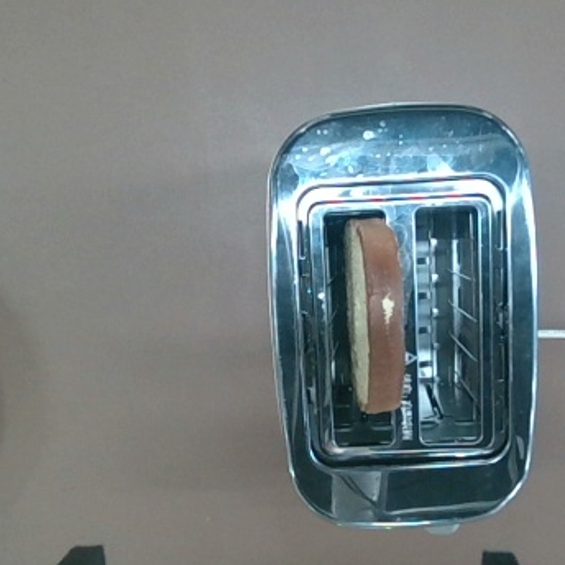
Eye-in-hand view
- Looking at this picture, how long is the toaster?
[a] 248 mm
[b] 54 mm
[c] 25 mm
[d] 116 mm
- a
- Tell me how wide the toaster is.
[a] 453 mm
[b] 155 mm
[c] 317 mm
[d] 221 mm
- b
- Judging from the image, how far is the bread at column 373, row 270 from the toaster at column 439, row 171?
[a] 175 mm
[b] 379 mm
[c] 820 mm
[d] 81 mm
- d
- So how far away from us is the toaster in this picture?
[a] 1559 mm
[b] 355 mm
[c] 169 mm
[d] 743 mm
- b
